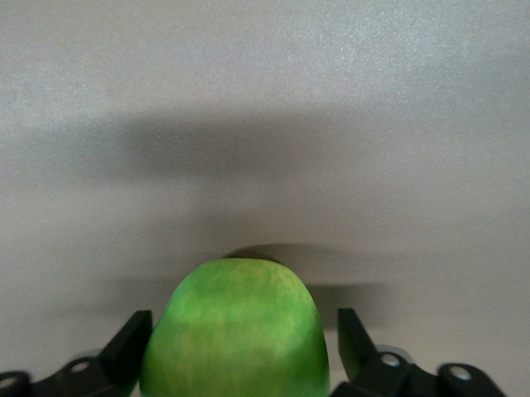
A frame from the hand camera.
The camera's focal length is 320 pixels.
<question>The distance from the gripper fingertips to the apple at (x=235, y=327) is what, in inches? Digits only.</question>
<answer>2.2</answer>
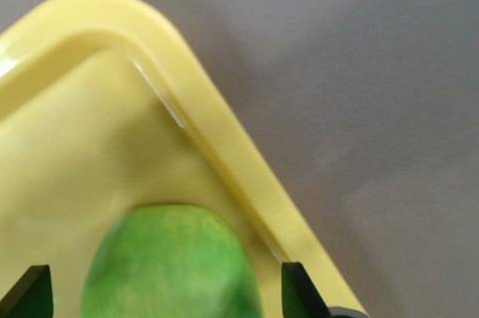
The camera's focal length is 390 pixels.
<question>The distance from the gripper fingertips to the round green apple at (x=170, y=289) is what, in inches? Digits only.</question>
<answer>1.0</answer>
